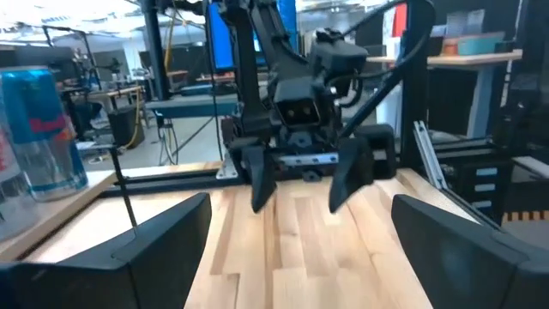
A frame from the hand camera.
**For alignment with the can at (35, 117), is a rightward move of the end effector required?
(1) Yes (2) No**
(2)

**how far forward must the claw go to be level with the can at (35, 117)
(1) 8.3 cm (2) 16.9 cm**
(2)

